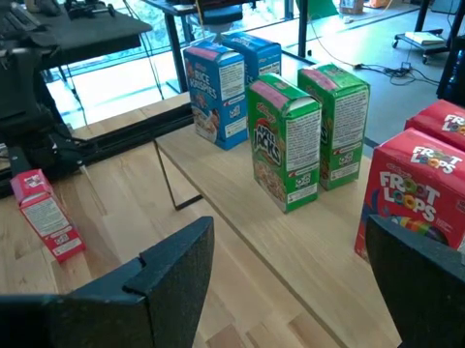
Is the red box near (43, 212) neither right of the centre nor in the exact middle of the photo? -> yes
If the red box near (43, 212) is the target, which direction of camera turn would worsen the aim, left or right? -> right
